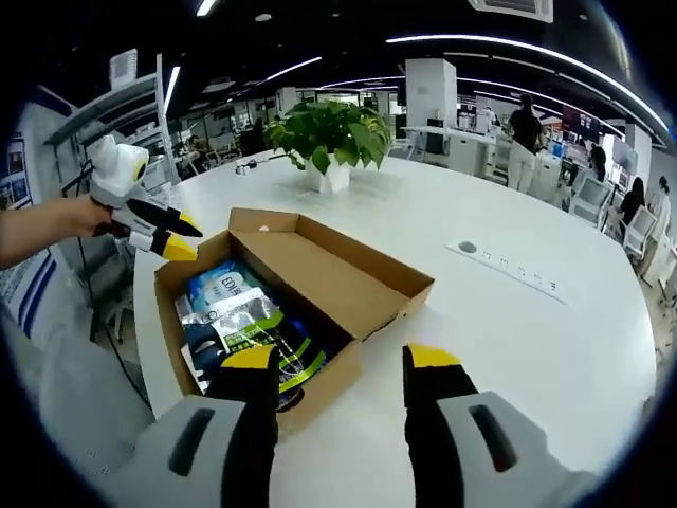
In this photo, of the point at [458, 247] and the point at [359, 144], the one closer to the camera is the point at [458, 247].
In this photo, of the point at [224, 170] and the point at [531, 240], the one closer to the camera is the point at [531, 240].
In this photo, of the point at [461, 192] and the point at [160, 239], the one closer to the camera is the point at [160, 239].
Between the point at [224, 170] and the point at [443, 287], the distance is 137.5 centimetres.
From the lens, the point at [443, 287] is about 32.7 centimetres away.
